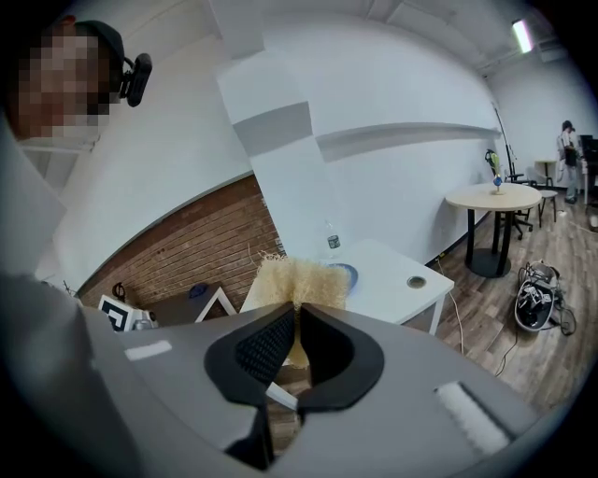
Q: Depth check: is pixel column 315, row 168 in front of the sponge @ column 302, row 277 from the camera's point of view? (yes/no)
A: no
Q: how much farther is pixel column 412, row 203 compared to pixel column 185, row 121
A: roughly 39.8 cm
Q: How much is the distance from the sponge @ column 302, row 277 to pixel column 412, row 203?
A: roughly 146.6 cm
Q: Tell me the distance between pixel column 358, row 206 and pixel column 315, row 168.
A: roughly 48.7 cm
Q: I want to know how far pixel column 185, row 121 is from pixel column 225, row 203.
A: roughly 69.4 cm
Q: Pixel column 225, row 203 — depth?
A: roughly 96.9 cm
